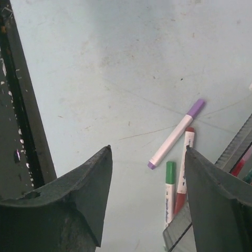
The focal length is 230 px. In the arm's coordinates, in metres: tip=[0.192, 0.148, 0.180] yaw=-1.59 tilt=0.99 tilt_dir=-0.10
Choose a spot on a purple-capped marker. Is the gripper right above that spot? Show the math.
Purple-capped marker: pixel (176, 134)
Going straight down, the gripper lands at: (134, 149)
Error right in the picture ≈ 0.060 m
Error up in the picture ≈ 0.021 m
Picture right, in the arm's axes = (cos(yaw), sin(yaw)) = (cos(-1.59), sin(-1.59)) = (-0.019, -1.000)
Picture up, in the arm's axes = (-sin(yaw), cos(yaw)) = (1.000, -0.019)
Move = error right × picture right + error up × picture up = 0.060 × (-0.019, -1.000) + 0.021 × (1.000, -0.019) = (0.020, -0.060) m
New position = tip + move = (0.192, 0.148) + (0.020, -0.060) = (0.212, 0.088) m
Length of the move = √(0.020² + (-0.060)²) = 0.063 m
Lined up (within 0.02 m)? 0.063 ≥ 0.02, so no
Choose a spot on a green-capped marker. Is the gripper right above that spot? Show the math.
Green-capped marker: pixel (170, 183)
Going straight down, the gripper lands at: (134, 149)
Error right in the picture ≈ 0.049 m
Error up in the picture ≈ -0.047 m
Picture right, in the arm's axes = (cos(yaw), sin(yaw)) = (cos(-1.59), sin(-1.59)) = (-0.019, -1.000)
Picture up, in the arm's axes = (-sin(yaw), cos(yaw)) = (1.000, -0.019)
Move = error right × picture right + error up × picture up = 0.049 × (-0.019, -1.000) + (-0.047) × (1.000, -0.019) = (-0.048, -0.048) m
New position = tip + move = (0.192, 0.148) + (-0.048, -0.048) = (0.144, 0.100) m
Length of the move = √((-0.048)² + (-0.048)²) = 0.068 m
Lined up (within 0.02 m)? 0.068 ≥ 0.02, so no
